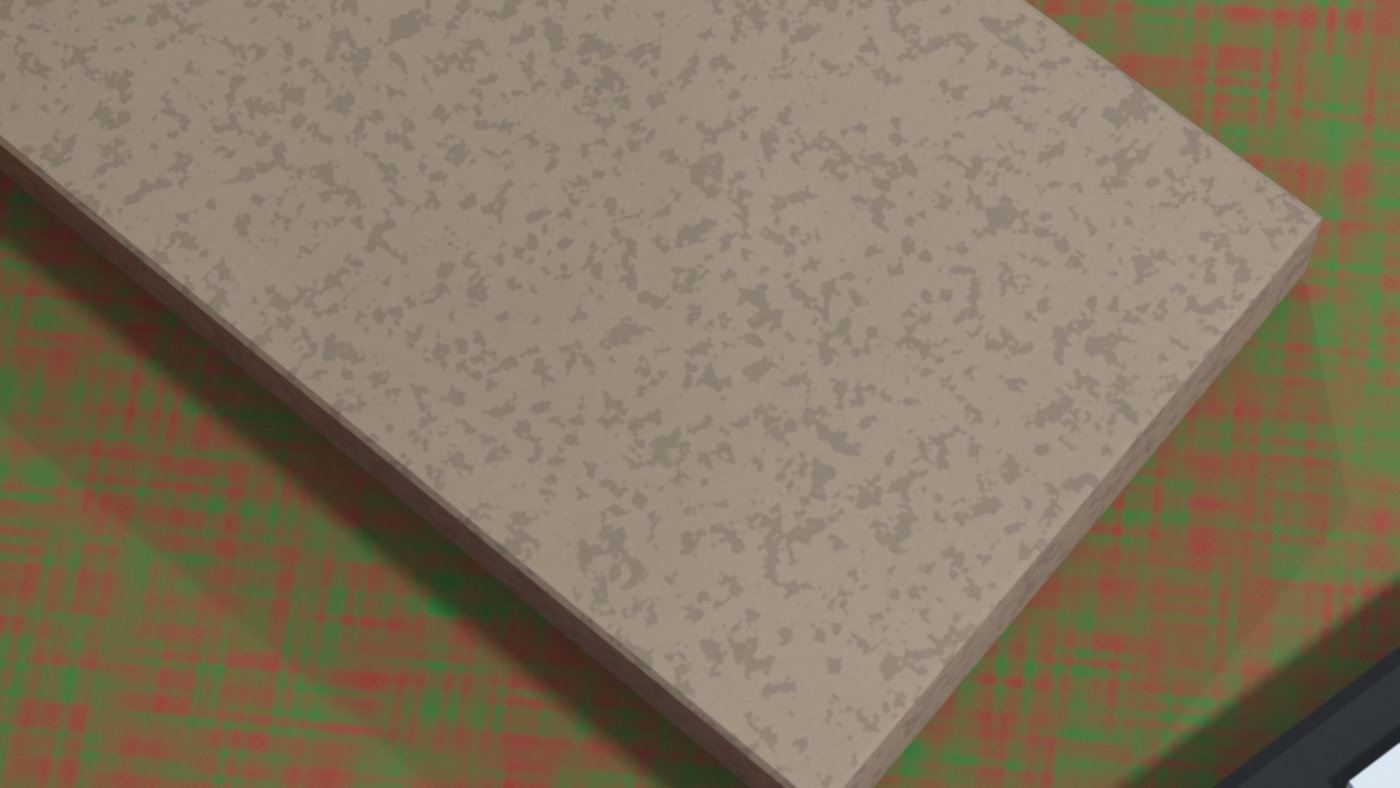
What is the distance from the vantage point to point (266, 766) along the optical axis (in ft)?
1.368

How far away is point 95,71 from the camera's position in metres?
0.426

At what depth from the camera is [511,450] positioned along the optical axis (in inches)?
16.01

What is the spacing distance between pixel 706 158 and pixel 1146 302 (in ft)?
0.187

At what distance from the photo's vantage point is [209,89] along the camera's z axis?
42.4 cm

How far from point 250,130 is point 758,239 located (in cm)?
6.6

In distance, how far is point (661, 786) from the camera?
41.3 cm

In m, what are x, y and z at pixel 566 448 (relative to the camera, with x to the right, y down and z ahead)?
(-0.016, 0.007, 0.406)

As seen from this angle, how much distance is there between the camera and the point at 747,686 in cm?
39.6

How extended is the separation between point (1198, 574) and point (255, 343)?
12.0 centimetres

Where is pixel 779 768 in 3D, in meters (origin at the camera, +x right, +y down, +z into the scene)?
(0.009, 0.044, 0.392)

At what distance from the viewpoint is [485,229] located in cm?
41.6

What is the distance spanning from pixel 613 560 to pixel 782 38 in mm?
71

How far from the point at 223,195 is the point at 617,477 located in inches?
2.45

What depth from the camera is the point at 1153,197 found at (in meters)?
0.412

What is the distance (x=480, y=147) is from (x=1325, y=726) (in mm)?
125

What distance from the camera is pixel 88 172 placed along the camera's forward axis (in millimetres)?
422

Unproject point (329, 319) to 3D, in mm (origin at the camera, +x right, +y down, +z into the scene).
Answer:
(-45, -9, 413)
